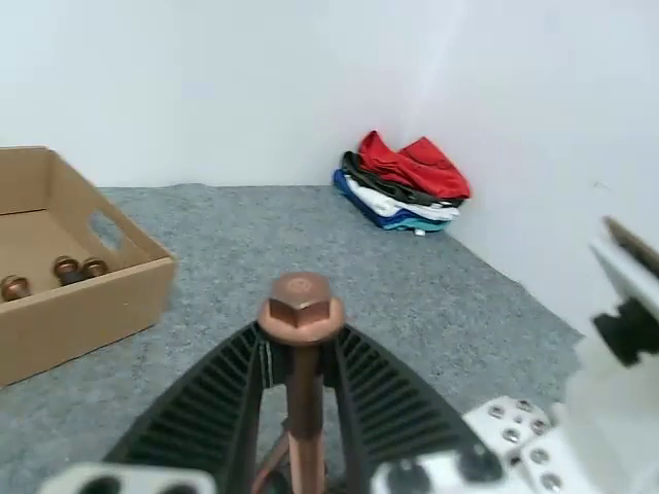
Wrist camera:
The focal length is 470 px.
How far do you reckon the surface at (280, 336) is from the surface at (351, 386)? 2.7 cm.
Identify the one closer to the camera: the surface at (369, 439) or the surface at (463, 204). The surface at (369, 439).
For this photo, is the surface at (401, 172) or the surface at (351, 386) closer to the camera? The surface at (351, 386).
